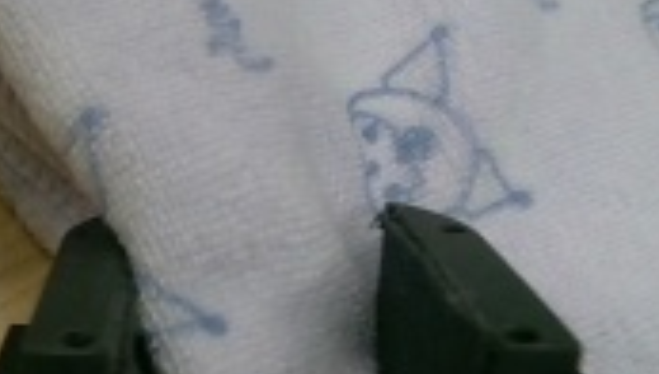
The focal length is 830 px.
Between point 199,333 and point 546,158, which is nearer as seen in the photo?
point 199,333

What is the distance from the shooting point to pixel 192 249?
0.267ft

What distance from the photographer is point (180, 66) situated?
0.297 ft

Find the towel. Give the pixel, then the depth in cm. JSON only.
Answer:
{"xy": [516, 20], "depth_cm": 11.6}

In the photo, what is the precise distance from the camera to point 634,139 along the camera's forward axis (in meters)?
0.115

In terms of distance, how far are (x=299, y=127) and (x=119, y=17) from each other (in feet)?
0.077

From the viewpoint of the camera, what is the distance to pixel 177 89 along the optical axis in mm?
89

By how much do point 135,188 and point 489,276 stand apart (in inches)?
1.38

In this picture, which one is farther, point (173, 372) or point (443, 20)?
point (443, 20)

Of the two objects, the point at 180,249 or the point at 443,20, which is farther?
the point at 443,20

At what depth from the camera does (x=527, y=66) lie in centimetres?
11.2

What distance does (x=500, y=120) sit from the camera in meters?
0.106

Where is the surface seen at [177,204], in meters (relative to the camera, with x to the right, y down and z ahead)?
(-0.016, 0.002, 0.082)

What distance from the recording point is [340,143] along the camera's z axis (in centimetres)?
9.5

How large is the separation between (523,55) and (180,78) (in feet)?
0.153

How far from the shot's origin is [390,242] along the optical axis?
0.087 m

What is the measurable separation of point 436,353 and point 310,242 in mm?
18

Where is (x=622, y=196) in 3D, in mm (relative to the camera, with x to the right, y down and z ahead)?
(35, 1, 109)
